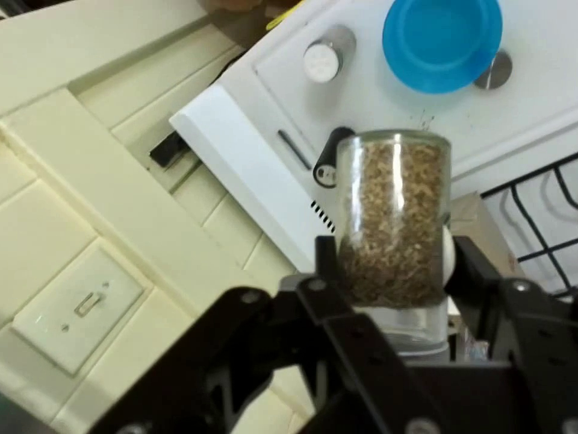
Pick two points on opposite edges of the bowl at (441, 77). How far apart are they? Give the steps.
Physical size ≈ 12.2 cm
Opposite edges: (382, 47), (499, 47)
Size in the image = 499 - 382 = 117 px
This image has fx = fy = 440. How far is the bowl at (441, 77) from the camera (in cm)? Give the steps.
Distance = focal length · physical size / size in the image = 440 · 12.2 / 117 = 45.9 cm
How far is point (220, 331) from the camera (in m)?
0.103
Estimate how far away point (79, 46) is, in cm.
55.1
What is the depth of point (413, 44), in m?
0.507
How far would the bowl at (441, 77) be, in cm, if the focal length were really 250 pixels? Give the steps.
Distance = focal length · physical size / size in the image = 250 · 12.2 / 117 = 26.1 cm
